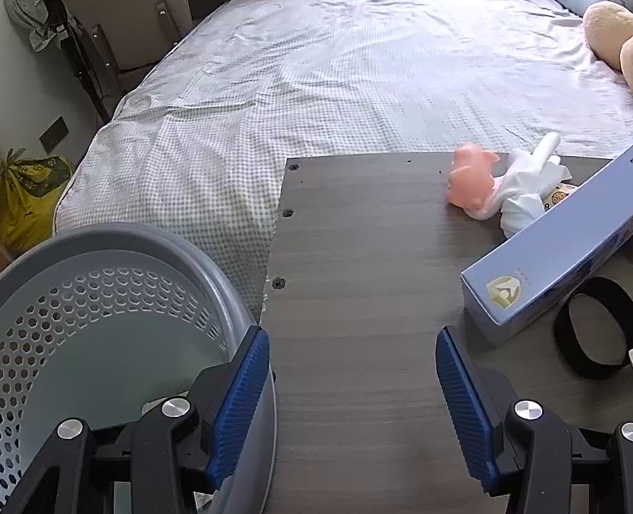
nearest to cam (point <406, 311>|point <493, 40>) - point <406, 311>
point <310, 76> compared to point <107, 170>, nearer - point <107, 170>
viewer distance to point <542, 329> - 17.9 cm
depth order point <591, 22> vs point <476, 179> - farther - point <591, 22>
